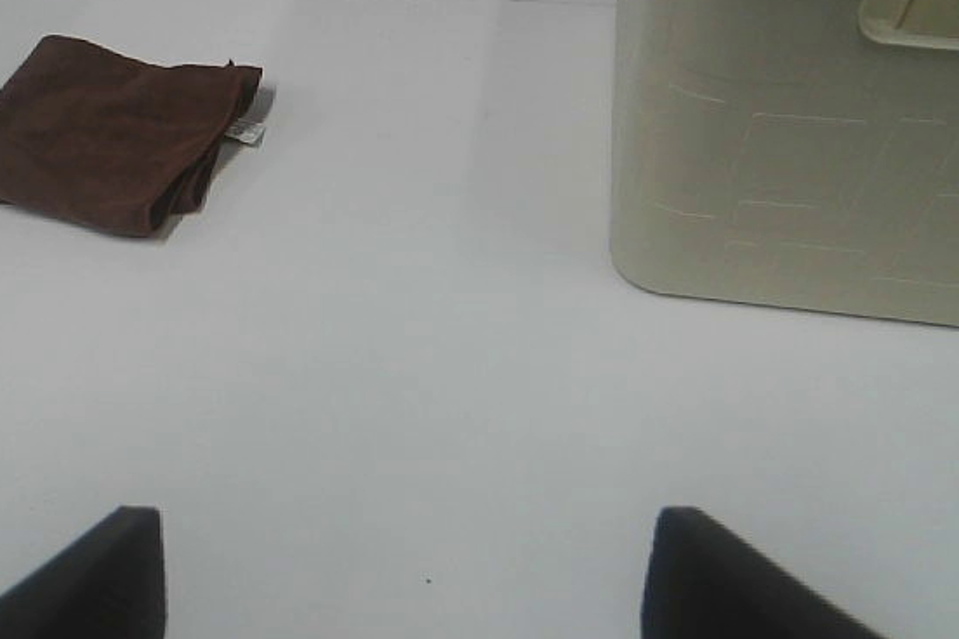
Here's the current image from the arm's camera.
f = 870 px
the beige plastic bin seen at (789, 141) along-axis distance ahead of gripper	23.6cm
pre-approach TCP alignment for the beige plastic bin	right by 15.1cm; up by 2.6cm
